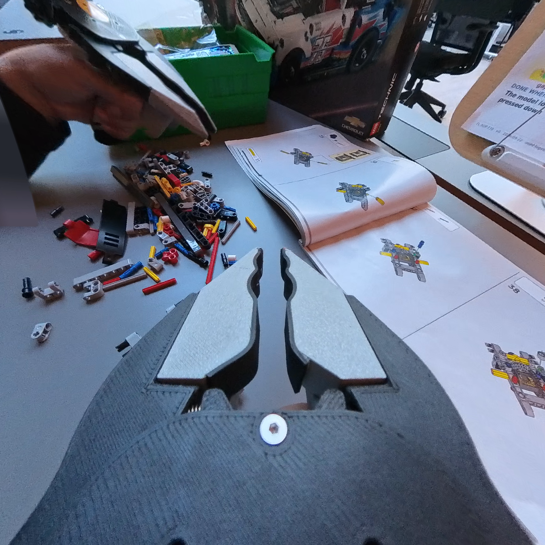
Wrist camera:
Operator: Which of the two, the surface at (x=7, y=305) or the surface at (x=25, y=432), is further from the camera?
Robot: the surface at (x=7, y=305)
Operator: Now determine: the surface at (x=291, y=284) or the surface at (x=326, y=392), which is farther from the camera?
Robot: the surface at (x=291, y=284)
Operator: How long would a straight line from the surface at (x=459, y=33) to the surface at (x=291, y=284) be (cm)?
Robot: 259.1 centimetres
Operator: Which of these is closer to the viewer: the surface at (x=459, y=33) or the surface at (x=125, y=392)?
Robot: the surface at (x=125, y=392)
Operator: What distance separates the surface at (x=8, y=402) from the camera (cm)?
Robot: 16.7 centimetres
Operator: Report the point-to-point distance between the surface at (x=8, y=402) and the surface at (x=326, y=392). [cm]
Robot: 24.1 centimetres
